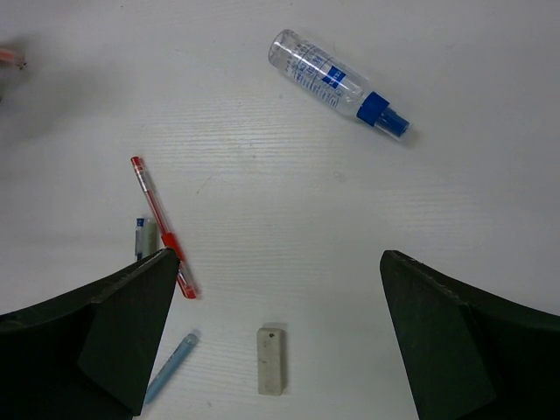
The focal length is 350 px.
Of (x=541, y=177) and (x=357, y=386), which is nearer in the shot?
(x=541, y=177)

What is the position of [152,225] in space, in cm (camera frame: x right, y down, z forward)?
(-12.0, 1.6, 33.1)

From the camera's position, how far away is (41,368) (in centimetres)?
6.8

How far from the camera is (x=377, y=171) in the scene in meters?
0.283

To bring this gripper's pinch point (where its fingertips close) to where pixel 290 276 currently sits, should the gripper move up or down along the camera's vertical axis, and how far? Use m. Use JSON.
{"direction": "down", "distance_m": 0.038}

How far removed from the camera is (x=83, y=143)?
0.358 meters

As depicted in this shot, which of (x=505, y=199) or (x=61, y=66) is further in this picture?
(x=61, y=66)

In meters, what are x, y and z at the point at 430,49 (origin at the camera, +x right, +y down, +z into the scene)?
(0.124, -0.129, 0.276)

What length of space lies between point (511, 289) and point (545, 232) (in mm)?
49

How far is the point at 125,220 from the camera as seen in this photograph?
0.342 metres

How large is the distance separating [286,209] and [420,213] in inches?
4.31

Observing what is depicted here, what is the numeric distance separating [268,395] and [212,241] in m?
0.140

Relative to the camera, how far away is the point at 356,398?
0.923 ft

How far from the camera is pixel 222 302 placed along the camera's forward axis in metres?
0.314

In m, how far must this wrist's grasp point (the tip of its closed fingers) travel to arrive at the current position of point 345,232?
0.150

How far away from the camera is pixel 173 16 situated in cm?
33.6

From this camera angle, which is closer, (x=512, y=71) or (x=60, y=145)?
(x=512, y=71)

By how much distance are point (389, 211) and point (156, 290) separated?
0.207 m

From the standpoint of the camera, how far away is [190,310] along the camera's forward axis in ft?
1.054

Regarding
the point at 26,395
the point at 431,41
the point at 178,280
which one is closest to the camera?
the point at 26,395

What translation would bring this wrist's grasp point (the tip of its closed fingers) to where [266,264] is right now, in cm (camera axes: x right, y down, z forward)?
(-0.9, 2.9, 15.5)

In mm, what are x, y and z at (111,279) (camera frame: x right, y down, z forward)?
(-51, 22, 106)

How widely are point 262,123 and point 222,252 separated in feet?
0.399

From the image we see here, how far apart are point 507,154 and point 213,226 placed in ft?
0.815

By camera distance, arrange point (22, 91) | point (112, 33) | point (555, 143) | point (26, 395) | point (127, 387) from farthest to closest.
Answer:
point (22, 91), point (112, 33), point (555, 143), point (127, 387), point (26, 395)

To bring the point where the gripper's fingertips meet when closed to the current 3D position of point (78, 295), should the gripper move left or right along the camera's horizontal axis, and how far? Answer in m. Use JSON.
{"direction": "left", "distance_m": 0.054}

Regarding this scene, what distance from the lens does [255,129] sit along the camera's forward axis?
311 mm
